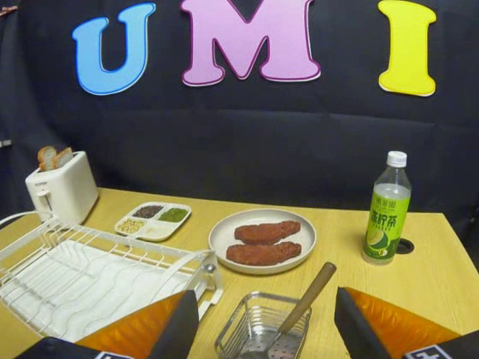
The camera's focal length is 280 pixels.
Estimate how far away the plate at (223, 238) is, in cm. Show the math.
Real size ≈ 19.3 cm
Opposite edges: (209, 241), (315, 241)
Apparent size = 315 − 209 = 106 px
Depth = focal length × real size / apparent size = 280 × 19.3 / 106 = 51.0 cm
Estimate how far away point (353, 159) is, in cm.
67.8
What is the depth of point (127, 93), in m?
0.682
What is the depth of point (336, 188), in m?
0.711
